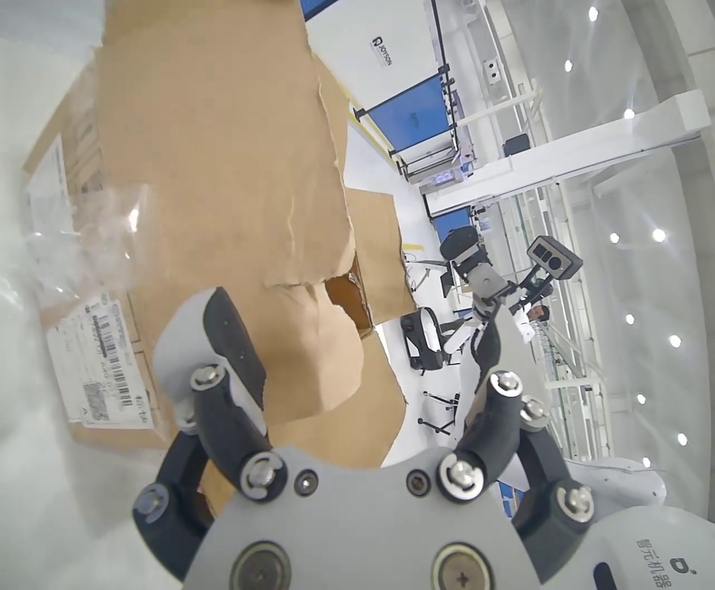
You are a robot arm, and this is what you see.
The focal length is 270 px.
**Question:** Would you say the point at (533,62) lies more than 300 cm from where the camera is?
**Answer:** yes

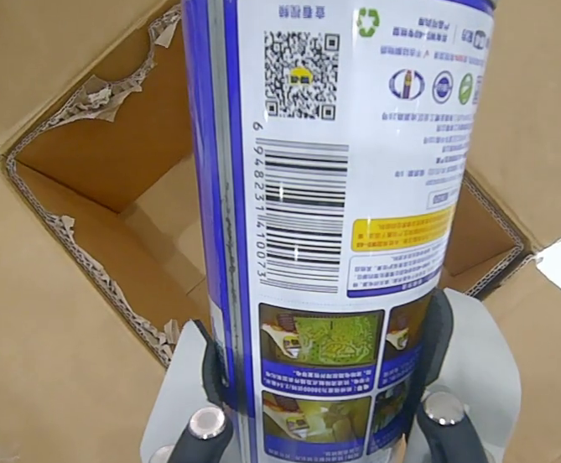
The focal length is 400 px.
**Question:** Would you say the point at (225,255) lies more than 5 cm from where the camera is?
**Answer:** yes

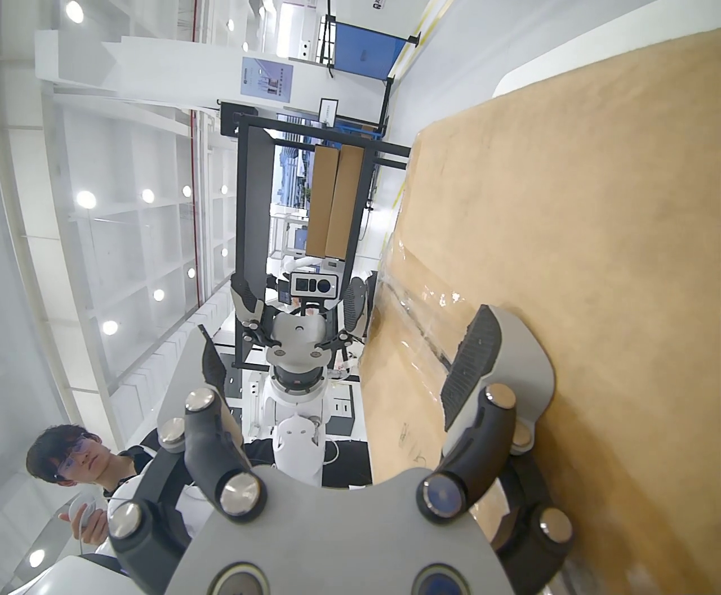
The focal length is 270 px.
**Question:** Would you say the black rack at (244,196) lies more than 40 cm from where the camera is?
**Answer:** yes

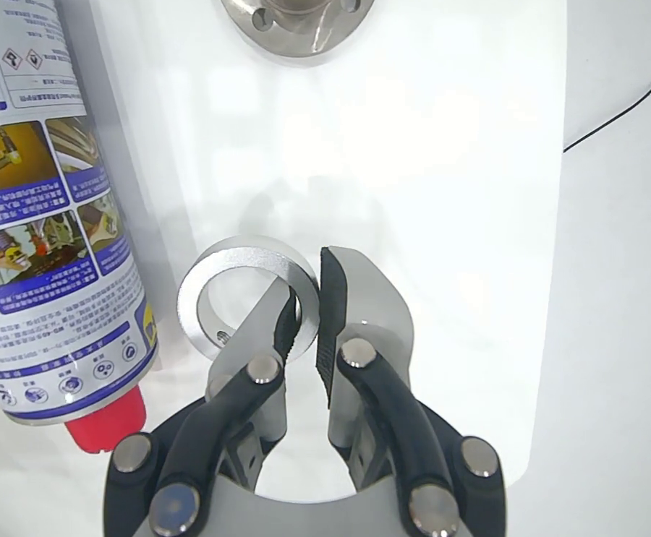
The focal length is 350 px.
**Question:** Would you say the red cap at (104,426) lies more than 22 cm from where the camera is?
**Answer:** no

